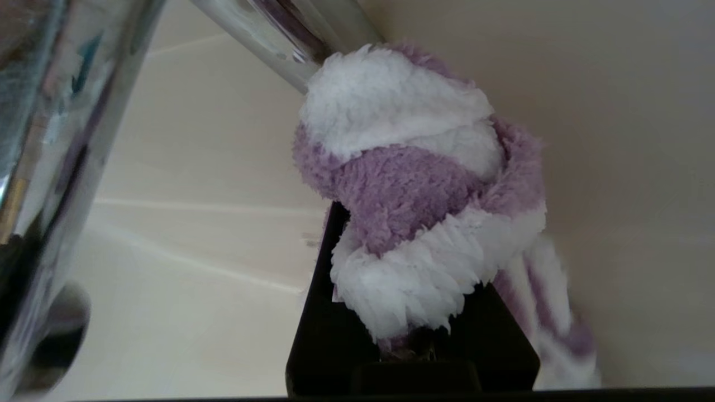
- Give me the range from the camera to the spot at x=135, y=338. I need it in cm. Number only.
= 34.5
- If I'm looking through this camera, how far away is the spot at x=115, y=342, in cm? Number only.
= 33.9
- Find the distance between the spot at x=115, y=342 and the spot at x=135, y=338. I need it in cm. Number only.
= 1.6
